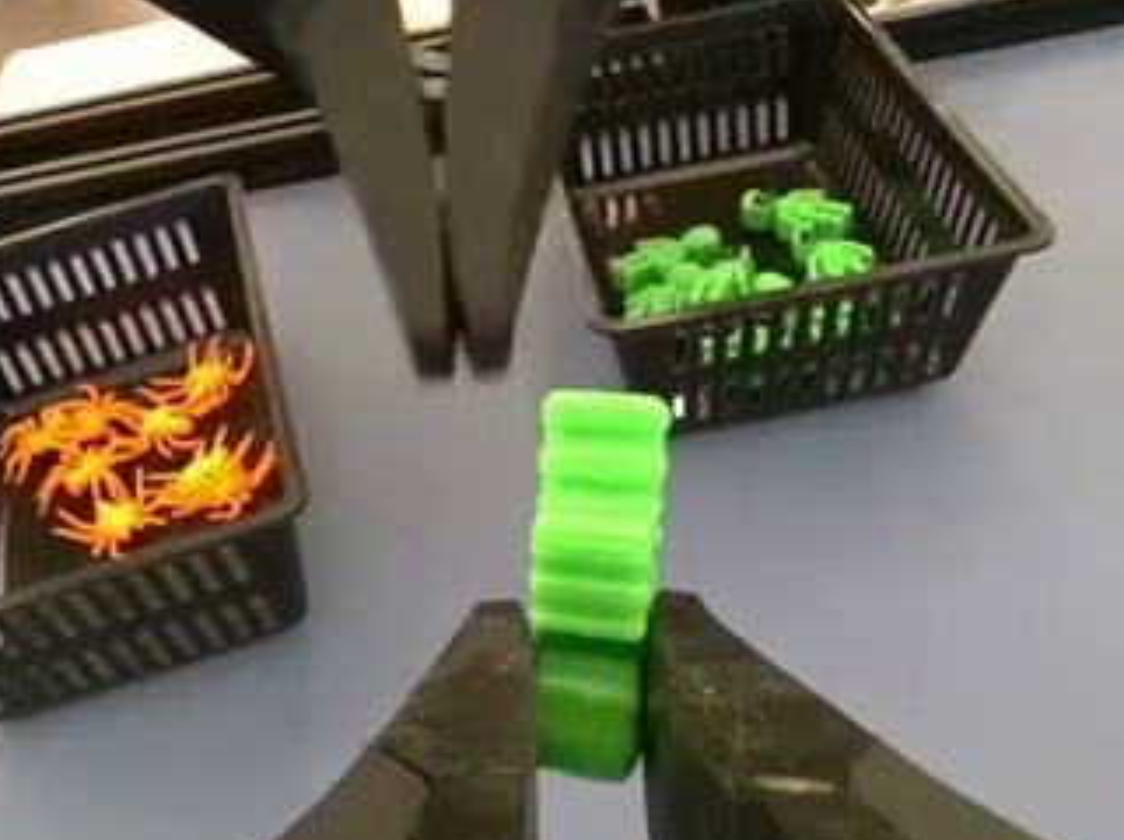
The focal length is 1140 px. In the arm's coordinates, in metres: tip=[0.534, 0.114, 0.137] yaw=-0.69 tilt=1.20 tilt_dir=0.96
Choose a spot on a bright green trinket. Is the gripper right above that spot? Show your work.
Bright green trinket: at (600, 502)
Where the gripper would land: (584, 668)
Gap right in the picture ≈ 0.004 m
Gap up in the picture ≈ 0.003 m
Picture right, in the arm's axes = (cos(yaw), sin(yaw)) = (cos(-0.69), sin(-0.69)) = (0.771, -0.637)
Picture up, in the arm's axes = (-sin(yaw), cos(yaw)) = (0.637, 0.771)
Move = gap right × picture right + gap up × picture up = 0.004 × (0.771, -0.637) + 0.003 × (0.637, 0.771) = (0.005, 0.000) m
Target = tip + move = (0.534, 0.114) + (0.005, 0.000) = (0.539, 0.114) m
Length of the move = √(0.005² + 0.000²) = 0.005 m
Lined up (within 0.02 m)? 0.005 < 0.02, so yes
